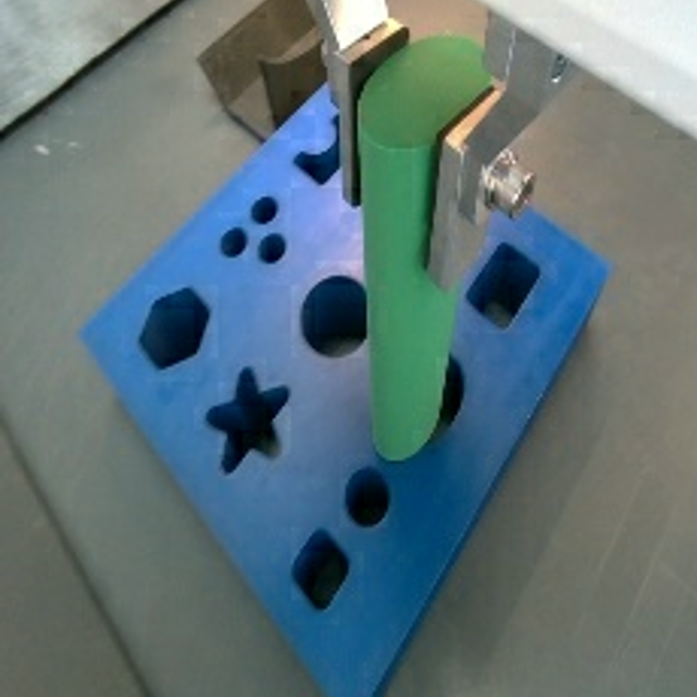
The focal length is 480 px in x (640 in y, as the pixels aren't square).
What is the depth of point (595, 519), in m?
0.27
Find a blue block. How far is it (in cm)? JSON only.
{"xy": [250, 383], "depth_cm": 27.4}
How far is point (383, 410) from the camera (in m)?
0.22
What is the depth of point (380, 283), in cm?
16.2
